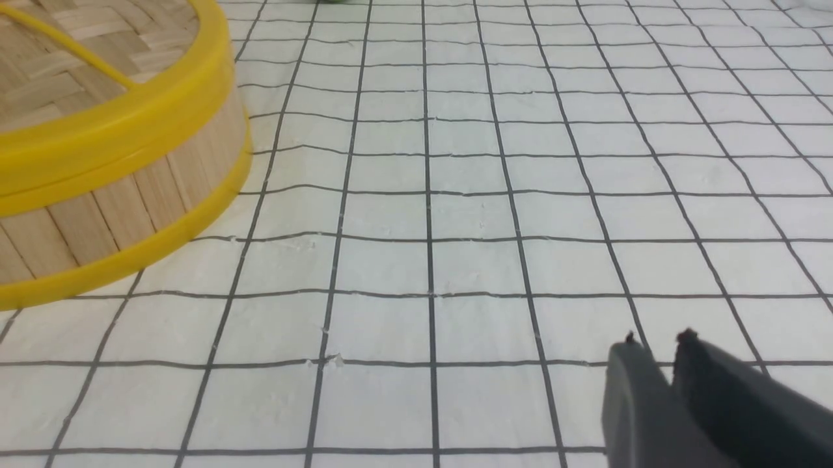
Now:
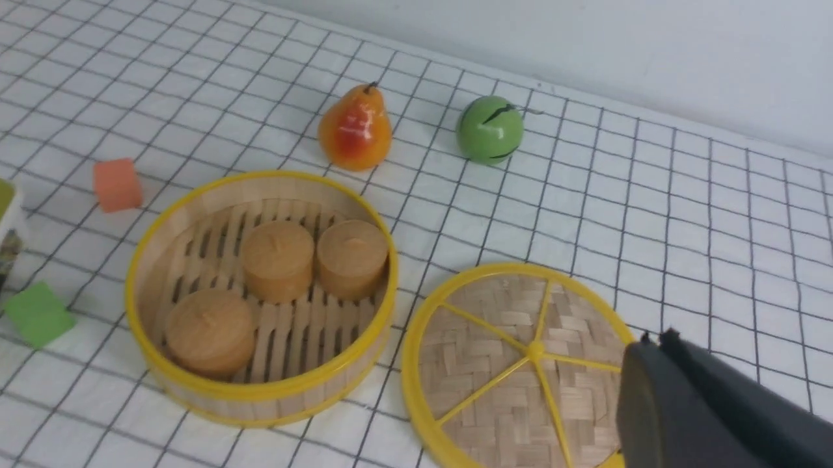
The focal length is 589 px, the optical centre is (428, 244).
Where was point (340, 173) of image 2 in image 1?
hidden
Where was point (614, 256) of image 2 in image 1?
[531, 42]
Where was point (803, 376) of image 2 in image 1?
[804, 92]
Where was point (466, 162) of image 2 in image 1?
[316, 5]
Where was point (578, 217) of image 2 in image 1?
[473, 21]
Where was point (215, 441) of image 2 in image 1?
out of view
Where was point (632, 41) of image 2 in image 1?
out of view
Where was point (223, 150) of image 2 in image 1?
out of view
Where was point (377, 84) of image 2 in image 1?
out of view
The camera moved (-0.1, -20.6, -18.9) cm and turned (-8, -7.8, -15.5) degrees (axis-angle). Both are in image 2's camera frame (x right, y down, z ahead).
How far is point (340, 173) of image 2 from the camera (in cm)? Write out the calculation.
In image 1: hidden, so can't triangulate
Estimated depth ~ 66.8 cm
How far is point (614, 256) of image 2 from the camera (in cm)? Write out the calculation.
In image 1: (531, 42)
Lens distortion: small
Without the rotation = (531, 42) rotated by (8, 7.8, 15.5) degrees = (692, -14)
Disparity in y = -14 - 256 = -270 px
Pixels from centre = -14 - 244 = -258 px
Depth = (focal length * move down - pixels from centre * move ahead) / disparity = (589 * (-20.6) - (-258) * (-18.9)) / (-270) = (-12133.4 - 4876.2) / (-270) = -17009.6 / (-270) = 63.0 cm
